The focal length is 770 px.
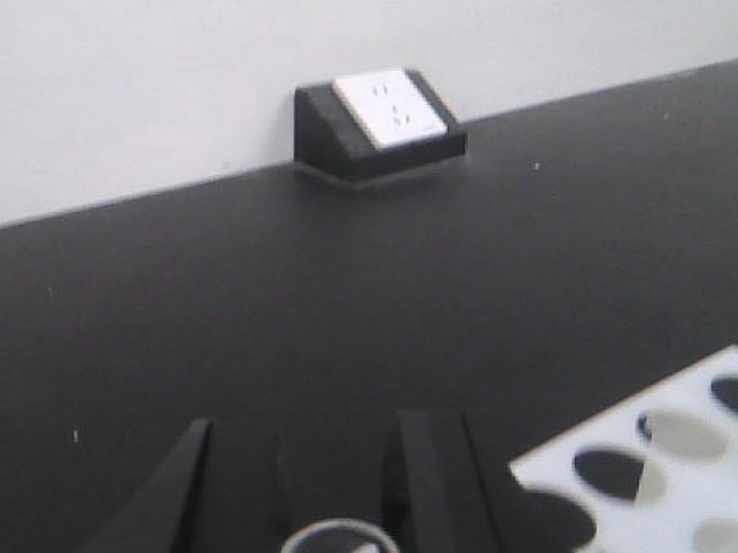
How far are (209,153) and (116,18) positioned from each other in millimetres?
139

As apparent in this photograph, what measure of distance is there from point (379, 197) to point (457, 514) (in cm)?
57.8

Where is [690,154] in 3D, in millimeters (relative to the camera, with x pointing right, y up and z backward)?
(321, 122, -797)

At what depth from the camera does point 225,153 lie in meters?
0.690

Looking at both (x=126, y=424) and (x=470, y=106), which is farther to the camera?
(x=470, y=106)

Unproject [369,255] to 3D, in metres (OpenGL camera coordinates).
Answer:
(0.001, 0.015, -0.564)

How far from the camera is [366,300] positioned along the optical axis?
1.643 feet

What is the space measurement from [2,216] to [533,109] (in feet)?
2.020

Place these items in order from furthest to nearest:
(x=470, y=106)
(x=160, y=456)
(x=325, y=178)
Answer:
(x=470, y=106) → (x=325, y=178) → (x=160, y=456)

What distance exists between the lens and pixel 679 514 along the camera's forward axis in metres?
0.200

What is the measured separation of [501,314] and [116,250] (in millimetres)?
279

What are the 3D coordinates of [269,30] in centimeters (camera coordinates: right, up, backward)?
(-8.7, 21.5, -67.5)

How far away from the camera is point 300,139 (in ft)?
2.409

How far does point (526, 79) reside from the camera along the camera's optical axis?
92.6 centimetres

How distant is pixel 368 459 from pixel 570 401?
0.117 metres

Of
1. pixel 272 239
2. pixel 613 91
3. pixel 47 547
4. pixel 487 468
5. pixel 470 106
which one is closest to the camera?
pixel 487 468

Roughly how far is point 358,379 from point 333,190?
0.964 ft

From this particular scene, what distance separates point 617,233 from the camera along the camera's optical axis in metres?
0.613

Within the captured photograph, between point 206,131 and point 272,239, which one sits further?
point 206,131

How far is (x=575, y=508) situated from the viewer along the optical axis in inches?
8.44

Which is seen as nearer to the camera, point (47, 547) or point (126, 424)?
point (47, 547)

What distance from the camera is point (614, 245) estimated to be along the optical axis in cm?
59.0

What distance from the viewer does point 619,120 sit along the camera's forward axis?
909mm
